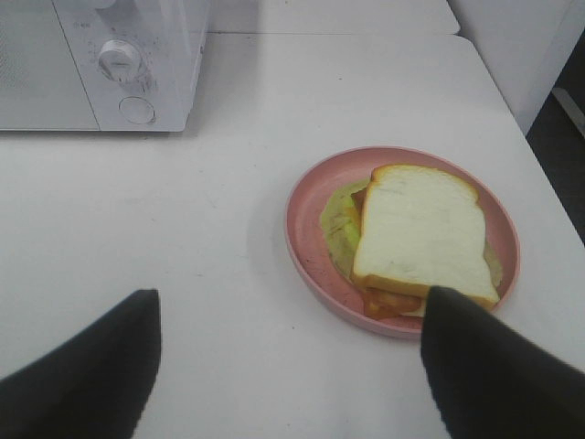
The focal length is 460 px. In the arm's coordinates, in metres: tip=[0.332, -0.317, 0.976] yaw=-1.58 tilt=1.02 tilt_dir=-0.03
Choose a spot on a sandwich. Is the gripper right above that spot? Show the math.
Sandwich: pixel (421, 242)
Where the gripper would land: below the picture
Error right in the picture: about 0.118 m
Error up in the picture: about 0.151 m
Picture right, in the arm's axes = (cos(yaw), sin(yaw)) = (cos(-1.58), sin(-1.58)) = (-0.009, -1.000)
Picture up, in the arm's axes = (-sin(yaw), cos(yaw)) = (1.000, -0.009)
Move = error right * picture right + error up * picture up = 0.118 * (-0.009, -1.000) + 0.151 * (1.000, -0.009) = (0.150, -0.119) m
Goal = tip + move = (0.332, -0.317) + (0.150, -0.119) = (0.482, -0.436) m
Distance to move = sqrt(0.150^2 + (-0.119)^2) = 0.191 m
Lined up (within 0.02 m)? 0.191 >= 0.02, so no
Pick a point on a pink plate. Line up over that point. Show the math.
Pink plate: pixel (311, 230)
Where the gripper would land: below the picture
Error right in the picture: about 0.033 m
Error up in the picture: about 0.194 m
Picture right, in the arm's axes = (cos(yaw), sin(yaw)) = (cos(-1.58), sin(-1.58)) = (-0.009, -1.000)
Picture up, in the arm's axes = (-sin(yaw), cos(yaw)) = (1.000, -0.009)
Move = error right * picture right + error up * picture up = 0.033 * (-0.009, -1.000) + 0.194 * (1.000, -0.009) = (0.194, -0.035) m
Goal = tip + move = (0.332, -0.317) + (0.194, -0.035) = (0.526, -0.352) m
Distance to move = sqrt(0.194^2 + (-0.035)^2) = 0.197 m
Lined up before moving (within 0.02 m)? 0.197 >= 0.02, so no
